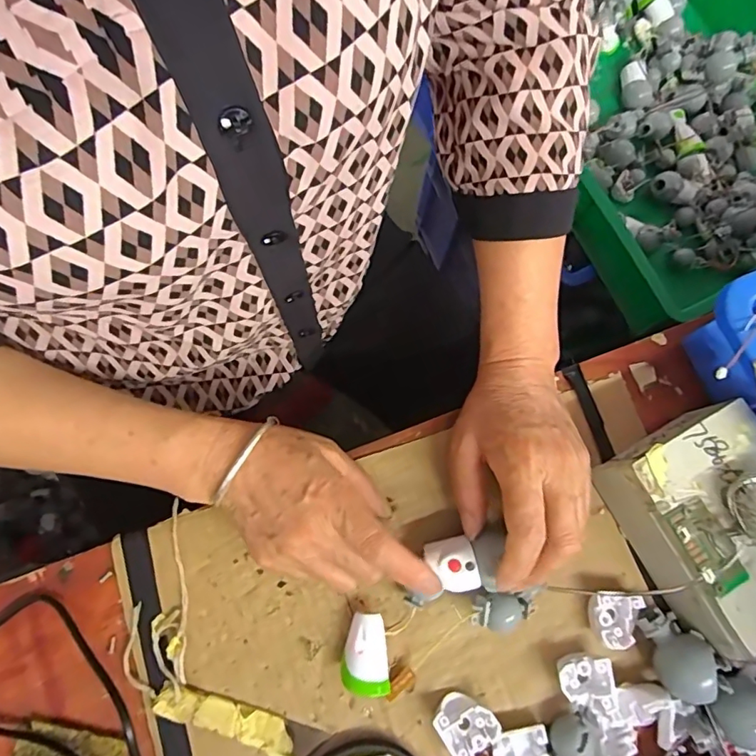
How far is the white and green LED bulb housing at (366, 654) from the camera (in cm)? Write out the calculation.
Opposite edges: (360, 612), (366, 696)
Real span: about 5.3 cm
Apparent span = sqrt((366 - 360)^2 + (696 - 612)^2) = 84 px
Focal length: about 500 px
Depth = focal length * real span / apparent span = 500 * 5.3 / 84 = 31.5 cm
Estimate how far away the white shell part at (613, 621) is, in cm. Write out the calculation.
Opposite edges: (587, 606), (647, 606)
Real span: about 3.8 cm
Apparent span = 647 - 587 = 60 px
Depth = focal length * real span / apparent span = 500 * 3.8 / 60 = 31.7 cm
